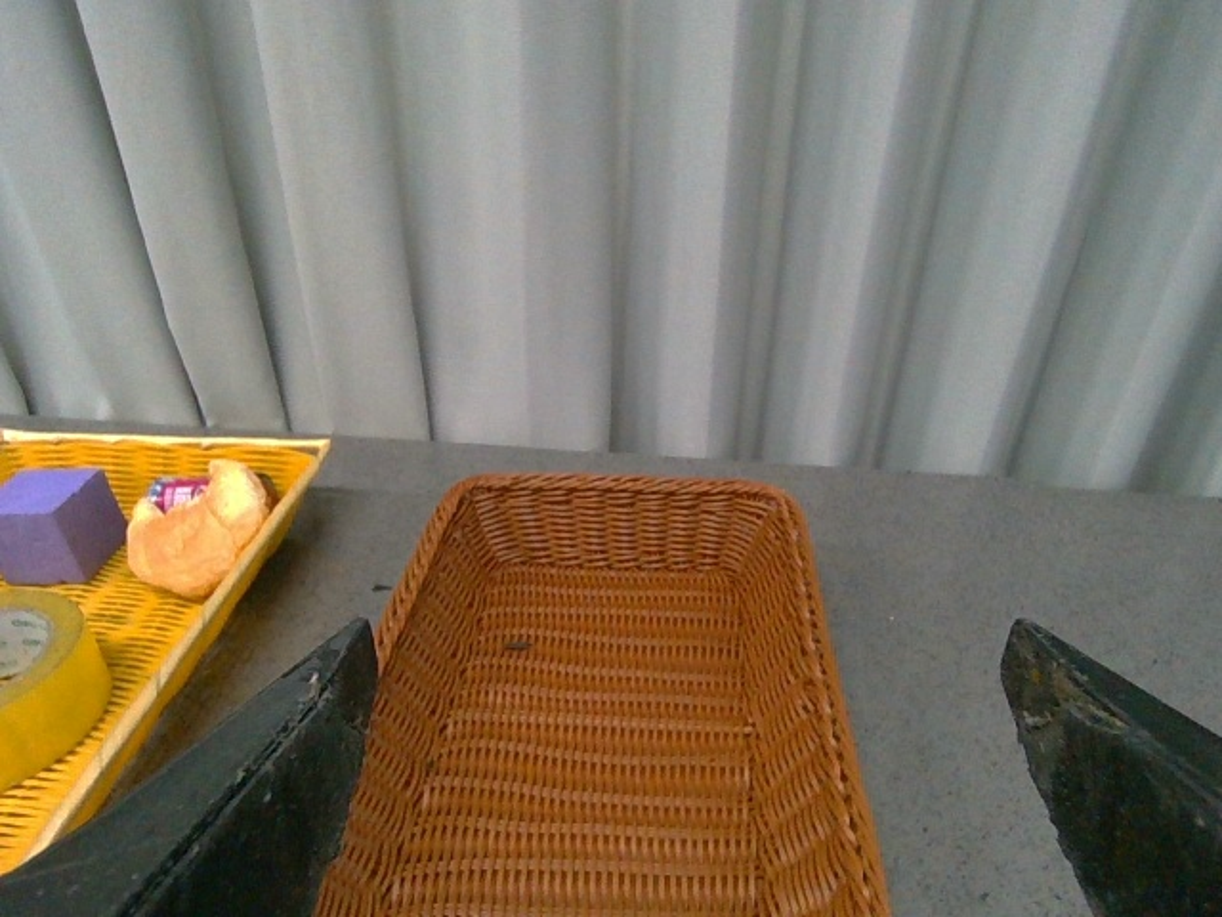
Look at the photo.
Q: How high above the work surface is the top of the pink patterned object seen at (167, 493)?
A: Approx. 5.9 centimetres
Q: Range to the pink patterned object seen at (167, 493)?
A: Approx. 54.1 centimetres
